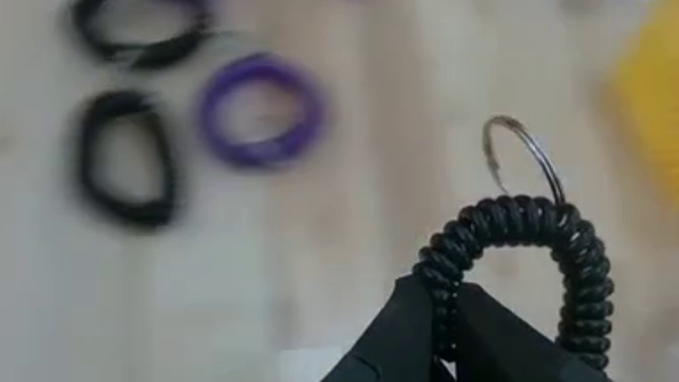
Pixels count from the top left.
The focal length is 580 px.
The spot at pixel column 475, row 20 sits 302 mm from the camera.
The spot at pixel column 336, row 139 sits 249 mm from the camera.
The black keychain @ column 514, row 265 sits 247 mm from the camera.
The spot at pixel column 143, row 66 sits 237 mm from the camera.
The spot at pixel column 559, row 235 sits 104 mm from the camera.
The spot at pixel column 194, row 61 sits 246 mm from the camera.
